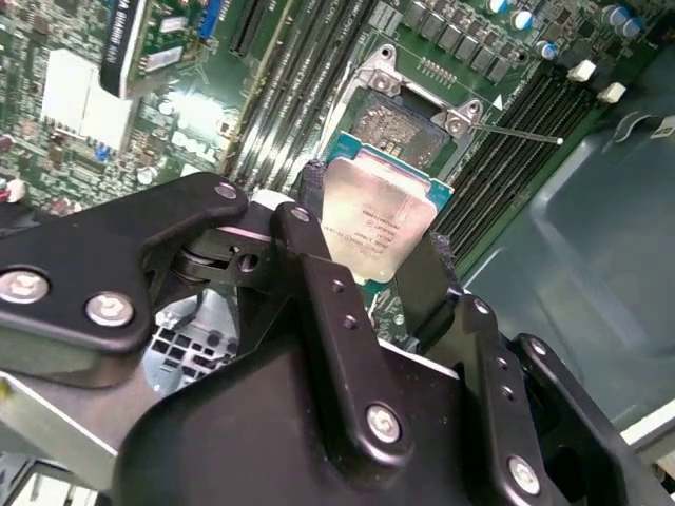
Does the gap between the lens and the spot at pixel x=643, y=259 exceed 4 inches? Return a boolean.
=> true
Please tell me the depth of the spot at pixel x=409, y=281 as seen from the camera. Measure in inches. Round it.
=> 6 inches
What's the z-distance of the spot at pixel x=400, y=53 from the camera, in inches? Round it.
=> 8 inches
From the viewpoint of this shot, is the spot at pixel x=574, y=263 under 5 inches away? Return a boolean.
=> false
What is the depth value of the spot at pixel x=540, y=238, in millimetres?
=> 233 millimetres
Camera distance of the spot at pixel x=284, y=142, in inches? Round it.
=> 9 inches
